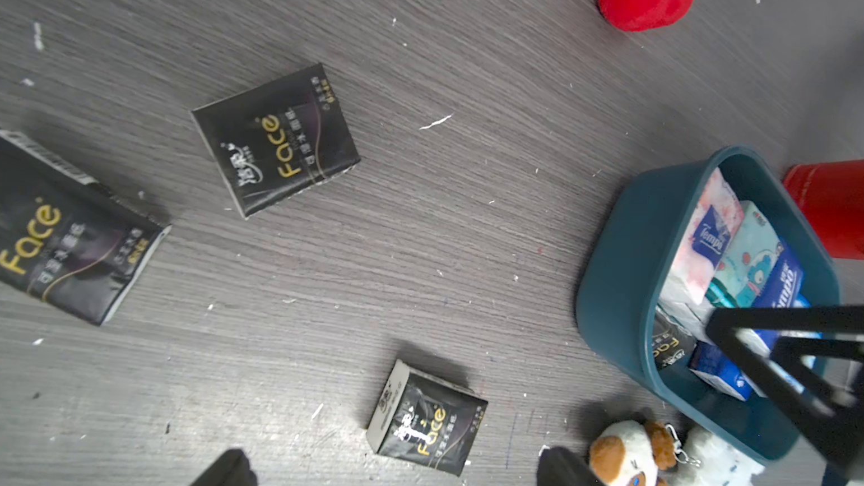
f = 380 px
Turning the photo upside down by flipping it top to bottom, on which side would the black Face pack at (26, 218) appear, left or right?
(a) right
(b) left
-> b
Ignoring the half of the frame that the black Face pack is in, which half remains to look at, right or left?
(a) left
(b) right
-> b
